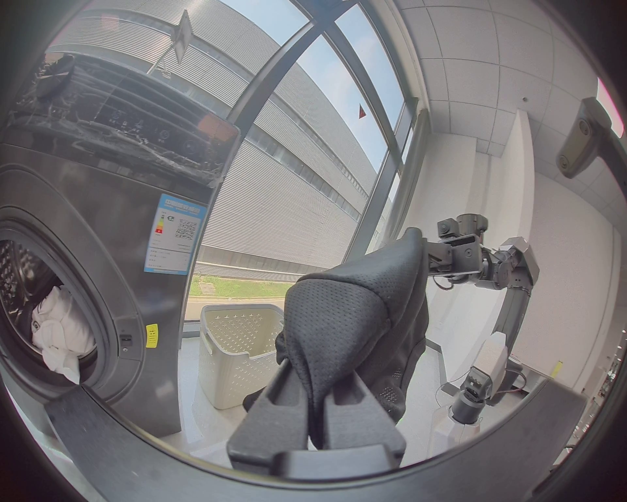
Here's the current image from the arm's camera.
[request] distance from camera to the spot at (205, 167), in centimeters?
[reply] 18.6cm
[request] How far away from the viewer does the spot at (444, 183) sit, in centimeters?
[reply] 158.1cm
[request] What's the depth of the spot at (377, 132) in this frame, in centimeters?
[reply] 117.7cm
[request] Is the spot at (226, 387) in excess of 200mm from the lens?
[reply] yes
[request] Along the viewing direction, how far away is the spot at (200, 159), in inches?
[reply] 7.0in
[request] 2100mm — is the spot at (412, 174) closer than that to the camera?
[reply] yes
